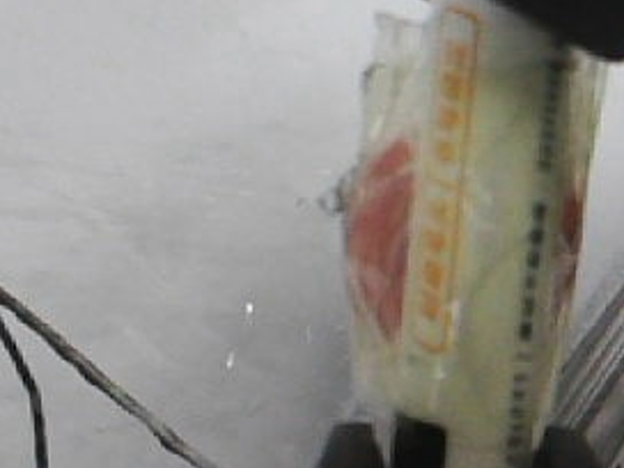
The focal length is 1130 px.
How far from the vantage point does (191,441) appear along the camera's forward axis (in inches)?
8.50

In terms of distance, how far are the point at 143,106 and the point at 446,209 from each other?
0.152 metres

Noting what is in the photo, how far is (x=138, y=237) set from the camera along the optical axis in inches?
9.03

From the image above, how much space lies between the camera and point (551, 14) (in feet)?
0.315

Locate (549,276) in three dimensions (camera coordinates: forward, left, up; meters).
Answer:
(0.101, -0.021, -0.004)

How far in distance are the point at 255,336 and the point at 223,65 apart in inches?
2.52

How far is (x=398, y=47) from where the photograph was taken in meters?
0.118

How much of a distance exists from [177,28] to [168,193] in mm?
42

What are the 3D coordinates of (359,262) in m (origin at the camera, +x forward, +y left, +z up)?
(0.119, -0.005, -0.003)

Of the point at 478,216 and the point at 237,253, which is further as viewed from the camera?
the point at 237,253

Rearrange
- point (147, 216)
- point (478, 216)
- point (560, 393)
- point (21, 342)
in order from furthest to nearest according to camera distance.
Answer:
point (560, 393)
point (147, 216)
point (21, 342)
point (478, 216)

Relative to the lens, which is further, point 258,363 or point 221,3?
point 221,3

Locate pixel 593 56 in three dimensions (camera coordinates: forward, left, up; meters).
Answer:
(0.095, -0.024, 0.015)

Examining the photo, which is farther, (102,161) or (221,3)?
(221,3)

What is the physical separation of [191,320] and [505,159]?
0.448ft

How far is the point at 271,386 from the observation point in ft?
0.744

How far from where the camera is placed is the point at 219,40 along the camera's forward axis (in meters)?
0.259

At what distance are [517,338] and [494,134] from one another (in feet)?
0.061

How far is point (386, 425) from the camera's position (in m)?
0.107

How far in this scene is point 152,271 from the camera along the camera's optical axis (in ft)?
0.745

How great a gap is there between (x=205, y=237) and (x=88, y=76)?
0.135 ft

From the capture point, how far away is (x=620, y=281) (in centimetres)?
27.8

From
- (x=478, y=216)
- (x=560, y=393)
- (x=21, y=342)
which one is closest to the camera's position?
(x=478, y=216)
